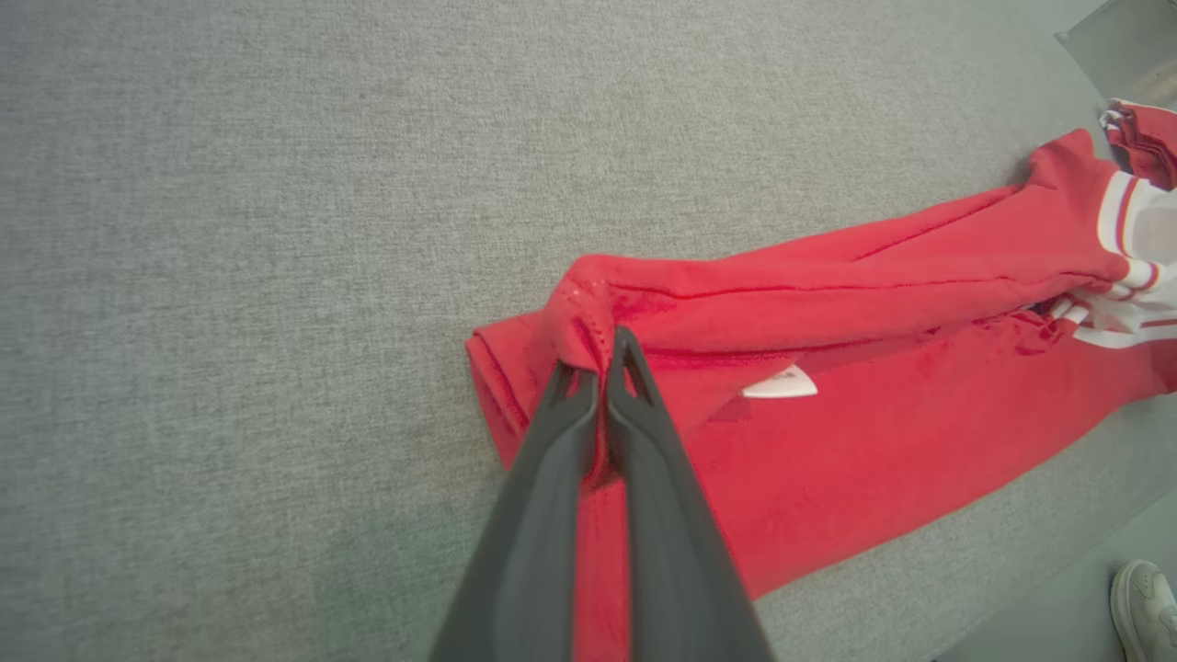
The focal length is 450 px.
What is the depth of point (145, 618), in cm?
10.2
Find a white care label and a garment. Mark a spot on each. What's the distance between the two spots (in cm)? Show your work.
White care label: at (791, 384), depth ≈ 17.2 cm
Garment: at (970, 334), depth ≈ 21.1 cm
Difference in the image plane ≈ 10.8 cm
Depth difference = 21.1 - 17.2 = 3.9 cm
Total distance = √(difference in the image plane² + depth difference²) = √(10.8² + 3.9²) = 11.5 cm
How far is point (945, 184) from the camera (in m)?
0.244
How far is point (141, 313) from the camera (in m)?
0.117
